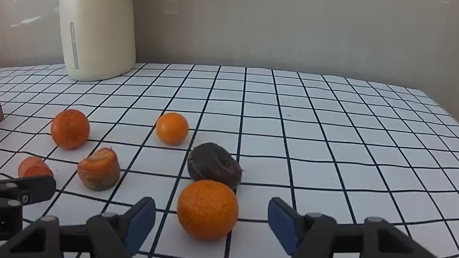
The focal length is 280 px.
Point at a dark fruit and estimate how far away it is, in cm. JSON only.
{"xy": [208, 162], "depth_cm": 19.7}
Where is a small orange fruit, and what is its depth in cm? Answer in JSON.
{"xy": [70, 127], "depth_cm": 24.1}
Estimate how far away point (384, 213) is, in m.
0.185
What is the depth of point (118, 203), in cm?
19.6
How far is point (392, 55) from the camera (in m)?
0.445
